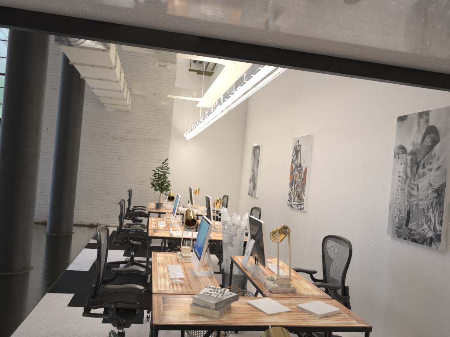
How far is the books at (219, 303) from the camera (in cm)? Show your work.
Opposite edges: (192, 301), (238, 299)
True size: about 30.0 cm
Apparent size = sqrt((238 - 192)^2 + (301 - 299)^2) = 46 px
Focal length: about 390 px
Distance = focal length * true size / apparent size = 390 * 30.0 / 46 = 254.3 cm
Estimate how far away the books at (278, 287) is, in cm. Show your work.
Opposite edges: (259, 279), (295, 291)
True size: about 31.8 cm
Apparent size = sqrt((295 - 259)^2 + (291 - 279)^2) = 38 px
Distance = focal length * true size / apparent size = 390 * 31.8 / 38 = 326.4 cm
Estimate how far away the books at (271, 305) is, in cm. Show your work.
Opposite edges: (247, 301), (291, 310)
True size: about 30.8 cm
Apparent size = sqrt((291 - 247)^2 + (310 - 301)^2) = 45 px
Distance = focal length * true size / apparent size = 390 * 30.8 / 45 = 266.9 cm
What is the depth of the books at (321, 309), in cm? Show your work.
Opposite edges: (296, 306), (340, 311)
True size: about 30.8 cm
Apparent size = sqrt((340 - 296)^2 + (311 - 306)^2) = 44 px
Distance = focal length * true size / apparent size = 390 * 30.8 / 44 = 273.0 cm
